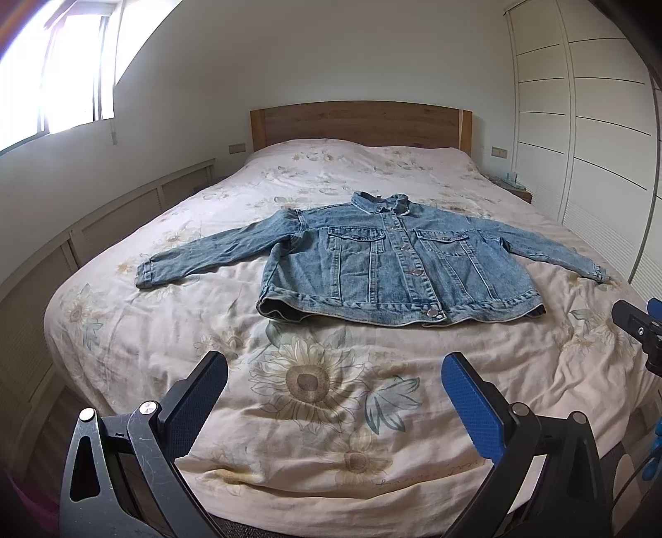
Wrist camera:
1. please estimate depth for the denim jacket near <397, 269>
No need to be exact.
about 45 cm
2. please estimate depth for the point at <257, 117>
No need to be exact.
about 178 cm
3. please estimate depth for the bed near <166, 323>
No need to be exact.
about 35 cm
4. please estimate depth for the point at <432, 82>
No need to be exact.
about 151 cm
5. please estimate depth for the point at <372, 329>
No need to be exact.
about 34 cm
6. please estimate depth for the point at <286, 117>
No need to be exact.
about 178 cm
